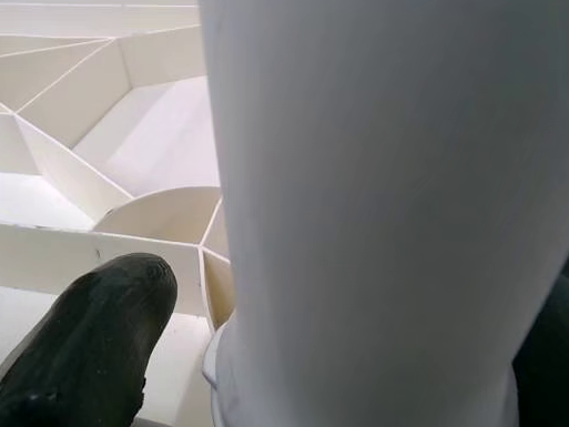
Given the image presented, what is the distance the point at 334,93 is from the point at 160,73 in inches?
12.93

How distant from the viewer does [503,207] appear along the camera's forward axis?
0.046 m

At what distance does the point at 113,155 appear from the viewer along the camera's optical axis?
0.885 feet

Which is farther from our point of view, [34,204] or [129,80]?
[129,80]

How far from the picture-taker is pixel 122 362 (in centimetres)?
6.7

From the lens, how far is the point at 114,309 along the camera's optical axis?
0.070 m

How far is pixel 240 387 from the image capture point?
0.062m

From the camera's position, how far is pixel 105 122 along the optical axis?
30.1 cm

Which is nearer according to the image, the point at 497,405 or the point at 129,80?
the point at 497,405

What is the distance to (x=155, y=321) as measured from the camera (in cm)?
8.1

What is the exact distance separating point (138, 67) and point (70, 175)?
14.4 cm

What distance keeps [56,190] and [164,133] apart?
78 mm

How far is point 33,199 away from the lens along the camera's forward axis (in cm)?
23.8

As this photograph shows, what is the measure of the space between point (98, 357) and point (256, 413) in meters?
0.024

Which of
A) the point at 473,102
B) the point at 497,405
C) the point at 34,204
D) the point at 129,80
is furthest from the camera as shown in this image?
the point at 129,80

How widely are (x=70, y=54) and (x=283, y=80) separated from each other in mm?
312

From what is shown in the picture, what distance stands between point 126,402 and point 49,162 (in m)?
0.203

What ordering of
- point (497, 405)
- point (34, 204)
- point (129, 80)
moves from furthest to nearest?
point (129, 80), point (34, 204), point (497, 405)

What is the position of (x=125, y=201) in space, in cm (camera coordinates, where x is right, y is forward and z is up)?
(-6.6, 18.5, 0.5)

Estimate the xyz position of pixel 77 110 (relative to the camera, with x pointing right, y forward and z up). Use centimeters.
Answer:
(-13.2, 27.9, 6.6)

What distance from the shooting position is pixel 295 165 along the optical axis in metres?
0.046

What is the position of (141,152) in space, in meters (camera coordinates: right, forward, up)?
(-0.089, 0.273, 0.038)
